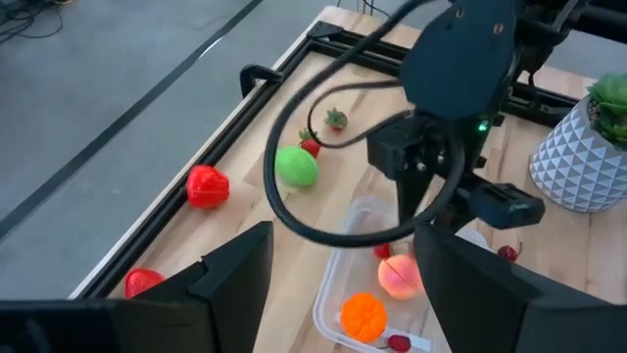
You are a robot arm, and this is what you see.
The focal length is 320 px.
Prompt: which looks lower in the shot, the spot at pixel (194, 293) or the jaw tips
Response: the spot at pixel (194, 293)

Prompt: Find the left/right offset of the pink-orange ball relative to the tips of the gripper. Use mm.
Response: 86 millimeters to the right

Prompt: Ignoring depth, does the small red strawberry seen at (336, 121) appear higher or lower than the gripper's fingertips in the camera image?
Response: higher

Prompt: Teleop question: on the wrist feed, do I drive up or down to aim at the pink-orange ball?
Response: down

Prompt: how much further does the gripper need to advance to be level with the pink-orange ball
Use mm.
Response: 213 millimeters

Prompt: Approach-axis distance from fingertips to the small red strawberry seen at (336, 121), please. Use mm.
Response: 444 millimeters

